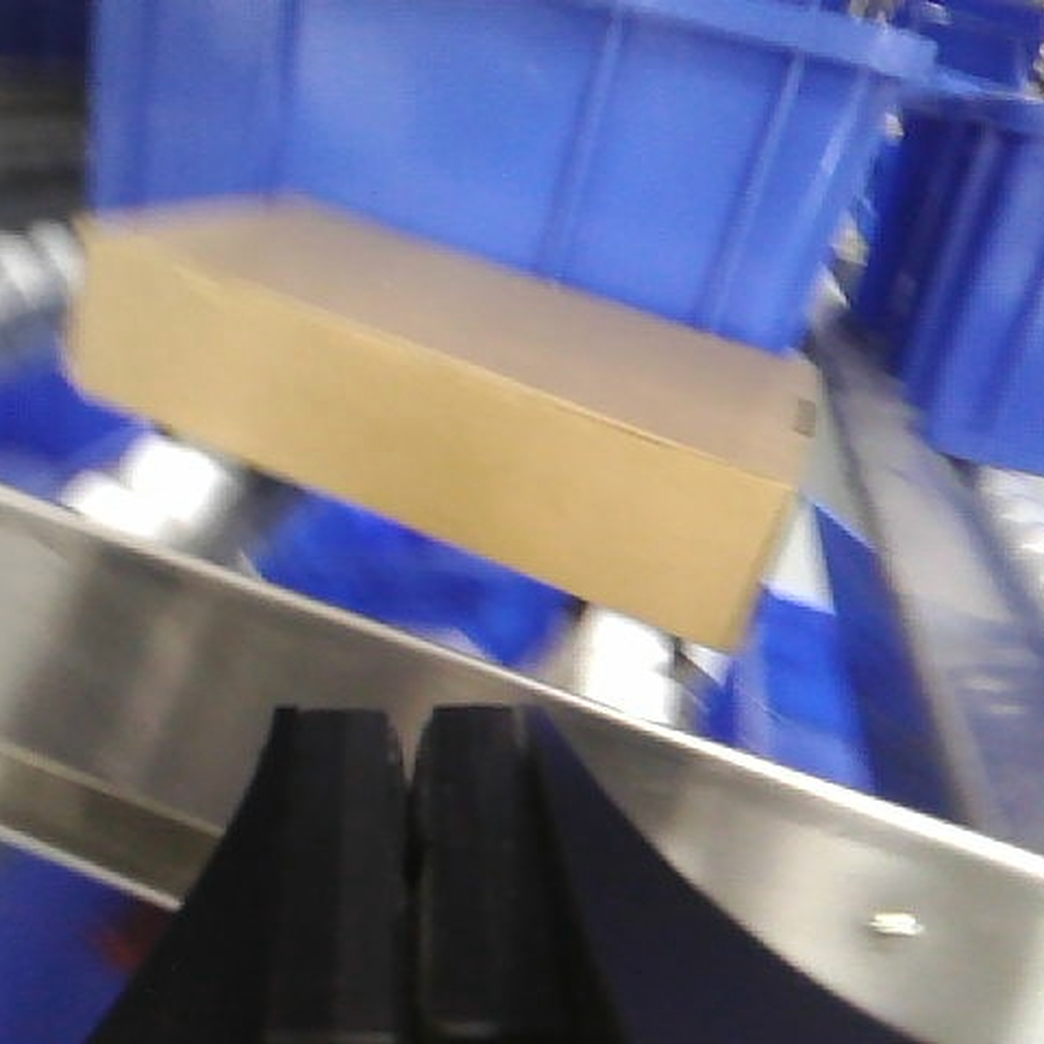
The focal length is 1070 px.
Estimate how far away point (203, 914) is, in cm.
8.2
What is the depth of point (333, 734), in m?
0.105
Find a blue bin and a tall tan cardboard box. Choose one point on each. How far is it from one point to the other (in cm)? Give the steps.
Blue bin: at (662, 157), depth: about 44.8 cm
Tall tan cardboard box: at (594, 444), depth: about 31.7 cm
Difference across the image: about 13.5 cm
Depth difference = 44.8 - 31.7 = 13.1 cm
Straight-line distance = sqrt(difference across the image^2 + depth difference^2) = sqrt(13.5^2 + 13.1^2) = 18.8 cm
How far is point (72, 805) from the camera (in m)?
0.283
